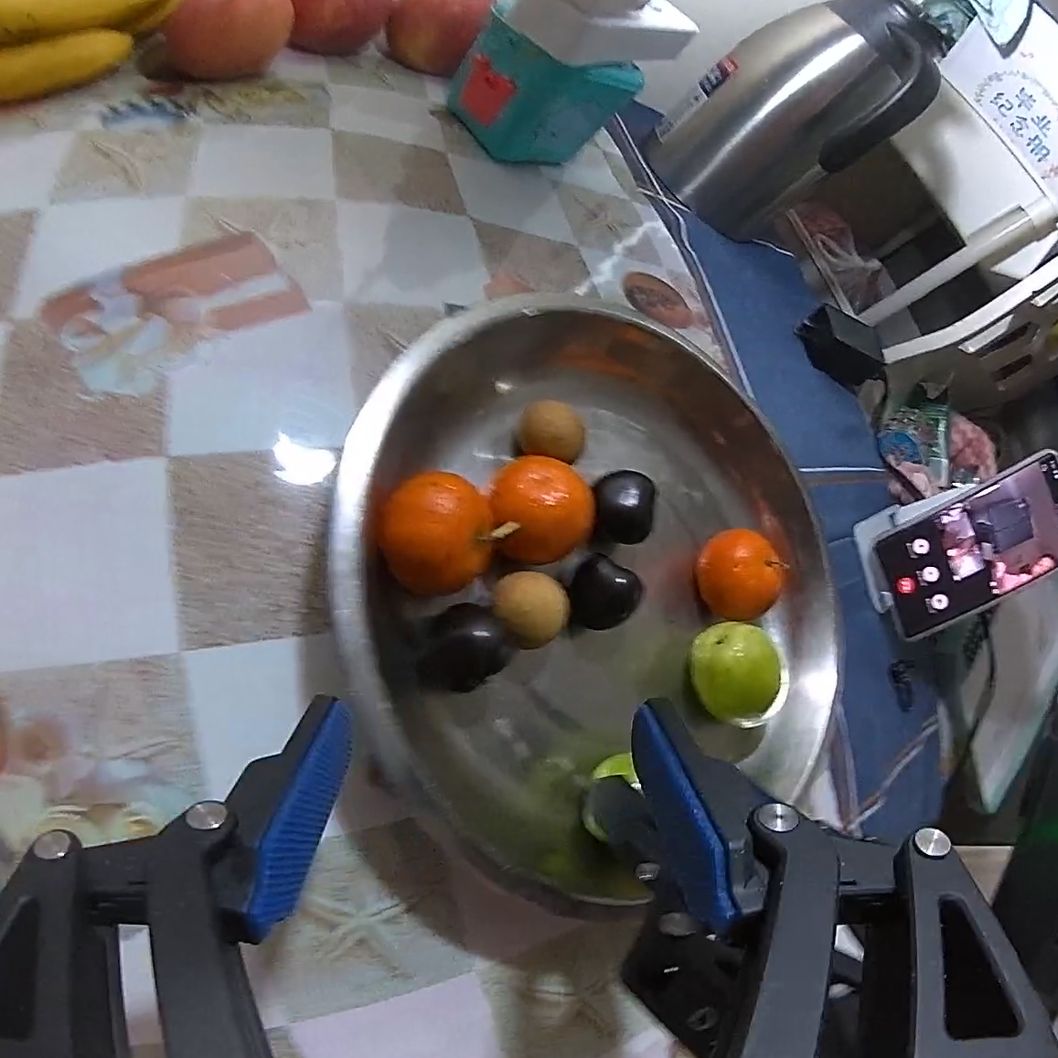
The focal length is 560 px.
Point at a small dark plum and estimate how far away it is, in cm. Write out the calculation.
Position in the image: (468, 646)
Edge pixels: (435, 616), (483, 682)
Size in pixels = sqrt((483 - 435)^2 + (682 - 616)^2) = 82 px
Actual size: about 2.5 cm
Distance = focal length * actual size / size in pixels = 560 * 2.5 / 82 = 17.1 cm
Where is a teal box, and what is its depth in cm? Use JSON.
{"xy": [534, 109], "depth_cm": 22.8}
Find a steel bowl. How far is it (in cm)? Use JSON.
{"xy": [494, 765], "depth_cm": 17.7}
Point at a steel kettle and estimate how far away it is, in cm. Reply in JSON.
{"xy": [748, 109], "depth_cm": 27.3}
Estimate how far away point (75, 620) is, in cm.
13.2
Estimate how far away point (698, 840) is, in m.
0.077
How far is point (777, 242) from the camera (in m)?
0.415
